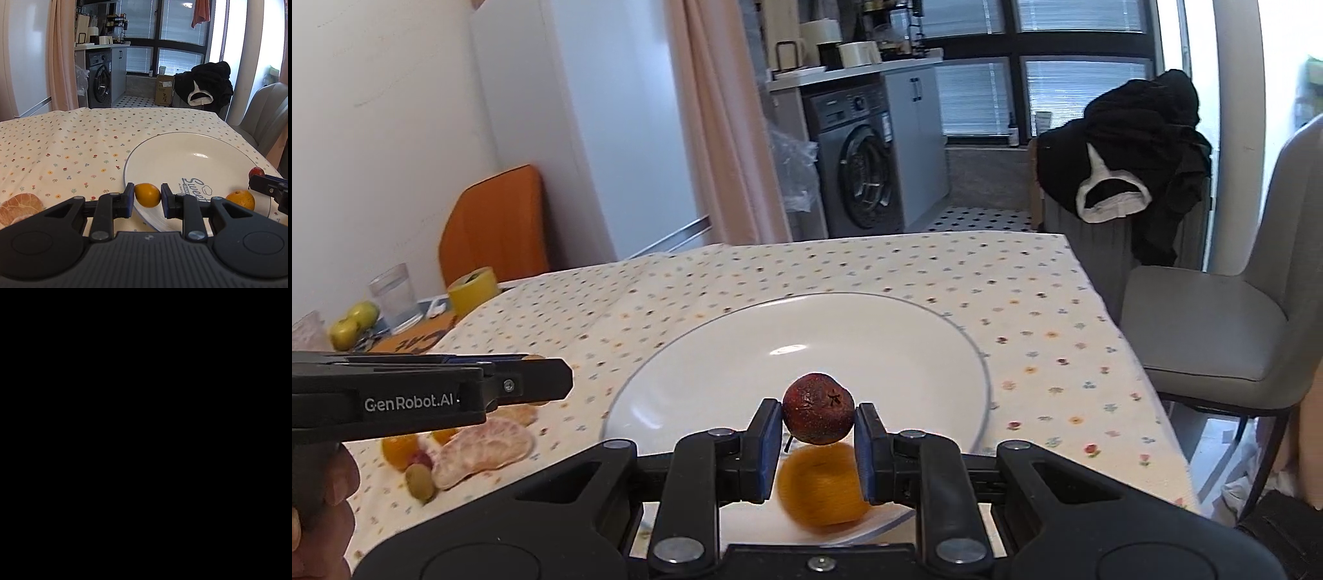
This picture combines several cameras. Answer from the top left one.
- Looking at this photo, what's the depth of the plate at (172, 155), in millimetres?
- 261 mm
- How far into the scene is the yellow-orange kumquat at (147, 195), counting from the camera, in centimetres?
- 13.3 cm
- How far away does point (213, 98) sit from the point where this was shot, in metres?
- 1.024 m
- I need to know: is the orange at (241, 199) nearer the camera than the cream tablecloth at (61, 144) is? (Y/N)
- Y
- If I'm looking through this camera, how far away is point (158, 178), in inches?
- 9.0 in
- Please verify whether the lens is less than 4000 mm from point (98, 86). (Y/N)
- Y
